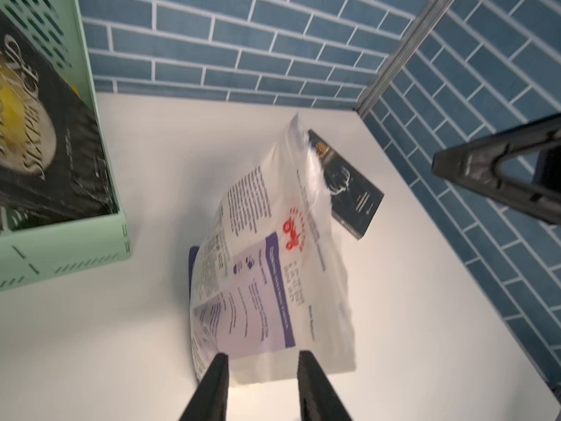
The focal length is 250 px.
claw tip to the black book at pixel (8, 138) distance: 9.4 inches
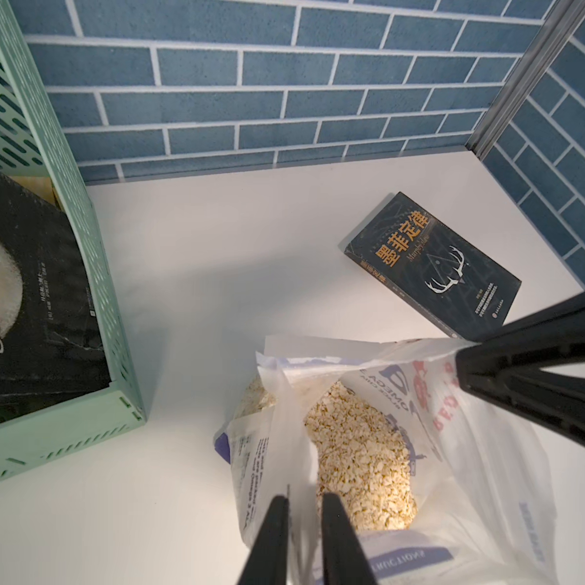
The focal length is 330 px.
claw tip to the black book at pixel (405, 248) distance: 15.1 inches
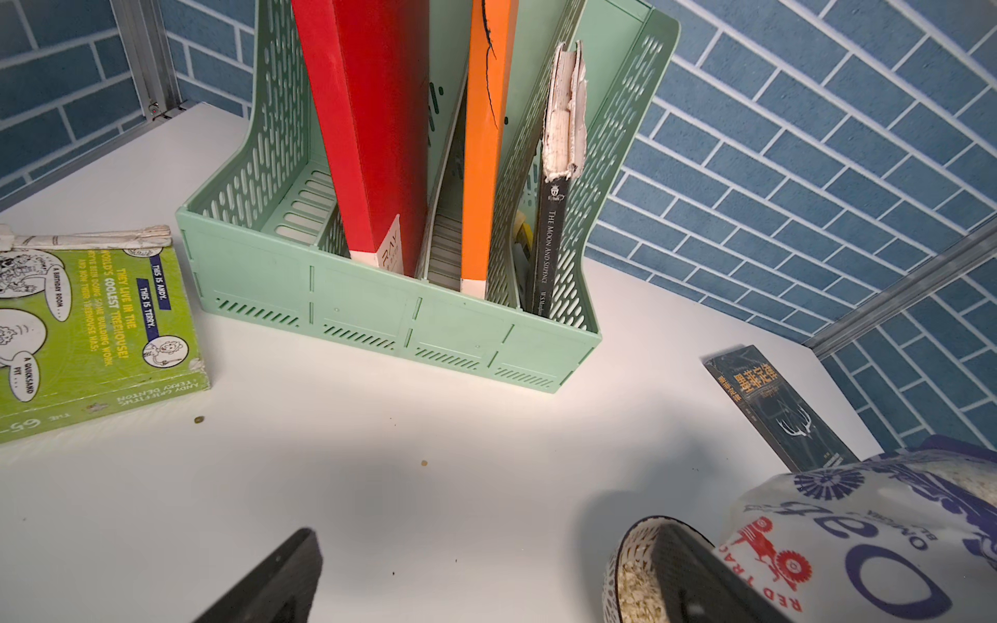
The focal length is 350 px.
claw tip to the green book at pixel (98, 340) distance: 11.0 inches
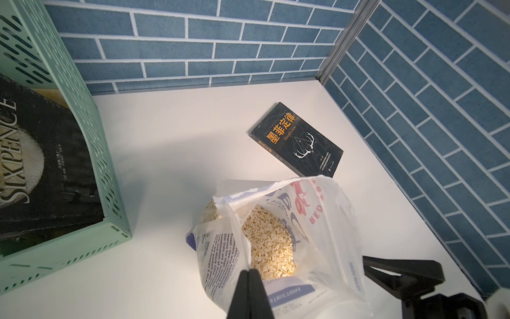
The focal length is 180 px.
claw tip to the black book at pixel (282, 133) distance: 14.6 inches
